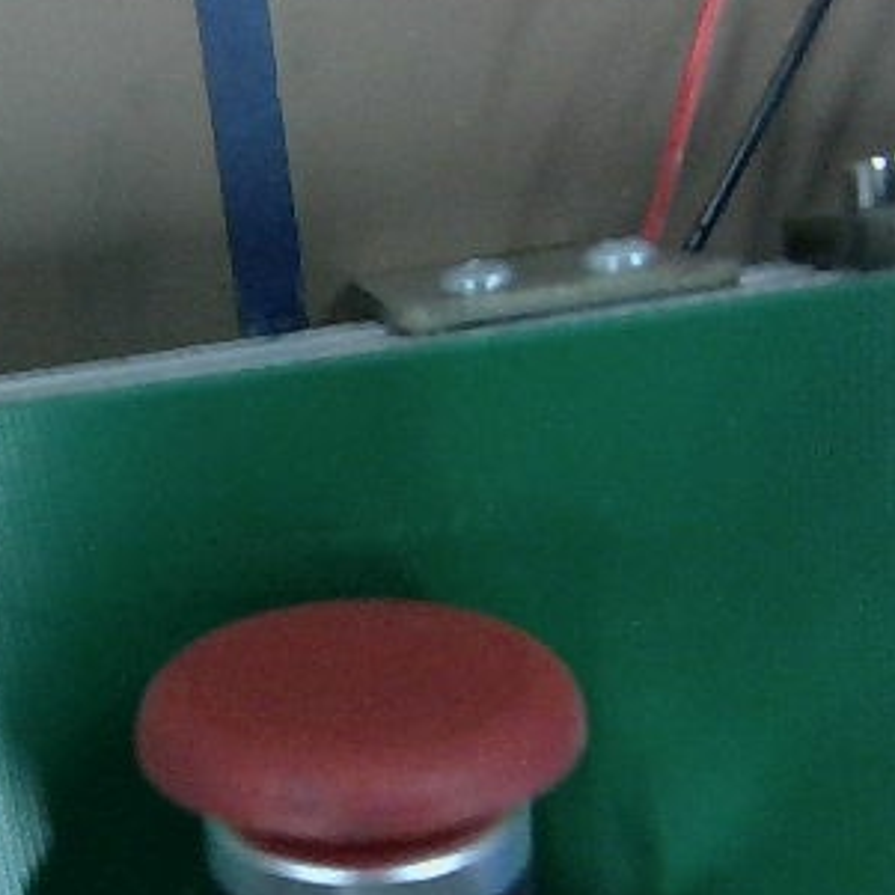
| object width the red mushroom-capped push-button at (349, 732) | 3.9 cm. |
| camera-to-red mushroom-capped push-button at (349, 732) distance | 11.4 cm. |
